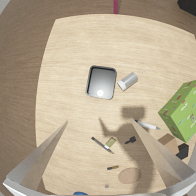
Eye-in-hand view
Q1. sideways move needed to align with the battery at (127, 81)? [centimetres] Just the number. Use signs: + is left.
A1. -8.5

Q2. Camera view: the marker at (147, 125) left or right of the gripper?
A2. right

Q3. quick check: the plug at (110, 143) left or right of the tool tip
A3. right

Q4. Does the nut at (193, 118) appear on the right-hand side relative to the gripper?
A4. yes

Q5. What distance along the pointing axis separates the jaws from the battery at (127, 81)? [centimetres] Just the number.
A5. 17.3

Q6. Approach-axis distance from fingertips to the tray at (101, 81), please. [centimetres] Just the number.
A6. 21.3

